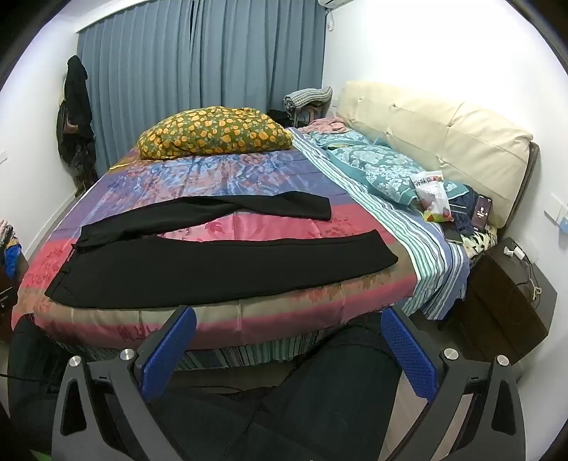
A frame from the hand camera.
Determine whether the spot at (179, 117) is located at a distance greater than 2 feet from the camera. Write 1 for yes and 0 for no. 1
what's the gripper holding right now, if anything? nothing, it's empty
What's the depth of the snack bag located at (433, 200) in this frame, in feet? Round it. 2 feet.
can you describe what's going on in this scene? it's a bedroom seen through a wide-angle lens, with a pair of black trousers laid out on a colorful bedspread. there are pillows and a few small items on the bed, a padded cream headboard on the right, and long grey-blue curtains at the back. two gripper fingers show at the bottom, along with what looks like someone's legs in dark clothing.
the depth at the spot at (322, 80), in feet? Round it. 7 feet.
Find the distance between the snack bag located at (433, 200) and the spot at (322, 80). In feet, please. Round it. 8 feet.
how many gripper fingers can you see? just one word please two
